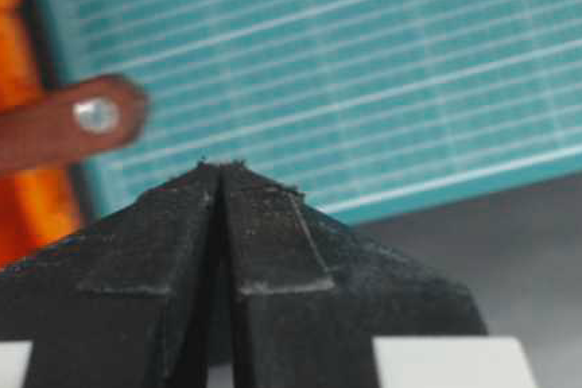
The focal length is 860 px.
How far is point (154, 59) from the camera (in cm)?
45.1
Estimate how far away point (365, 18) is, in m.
0.43
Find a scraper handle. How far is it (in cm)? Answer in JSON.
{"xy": [24, 135], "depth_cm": 28.7}
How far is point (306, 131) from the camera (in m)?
0.44
